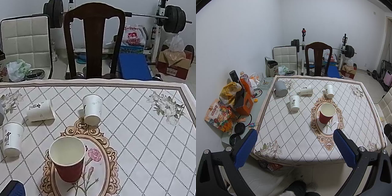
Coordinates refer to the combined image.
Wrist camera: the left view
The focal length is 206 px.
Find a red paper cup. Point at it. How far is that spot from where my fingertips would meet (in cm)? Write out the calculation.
Where the fingertips would meet: pixel (111, 180), depth ≈ 12.9 cm
Red paper cup: pixel (69, 160), depth ≈ 45.8 cm
Ahead = object depth − fingertip depth = 45.8 − 12.9 = 32.9 cm
Right of the fingertips ≈ -9.4 cm
Down from the fingertips ≈ 4.8 cm
Straight-line distance = √(ahead² + right² + down²) = √(32.9² + (-9.4)² + 4.8²) = 34.6 cm
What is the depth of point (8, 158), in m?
0.563
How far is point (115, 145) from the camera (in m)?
0.631
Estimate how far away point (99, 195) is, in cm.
50.8
